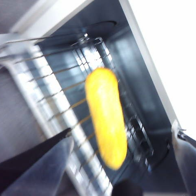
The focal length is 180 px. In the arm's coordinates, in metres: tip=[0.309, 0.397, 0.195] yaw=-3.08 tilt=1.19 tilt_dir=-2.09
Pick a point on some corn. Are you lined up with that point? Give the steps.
Corn: at (106, 118)
Spot straight below the gripper: (5, 158)
Offset right in the picture ≈ 0.060 m
Offset up in the picture ≈ 0.048 m
Picture right, in the arm's axes = (cos(yaw), sin(yaw)) = (cos(-3.08), sin(-3.08)) = (-0.998, -0.062)
Picture up, in the arm's axes = (-sin(yaw), cos(yaw)) = (0.062, -0.998)
Move = offset right × picture right + offset up × picture up = 0.060 × (-0.998, -0.062) + 0.048 × (0.062, -0.998) = (-0.057, -0.052) m
New position = tip + move = (0.309, 0.397) + (-0.057, -0.052) = (0.252, 0.345) m
Length of the move = √((-0.057)² + (-0.052)²) = 0.077 m
Lined up (within 0.02 m)? 0.077 ≥ 0.02, so no
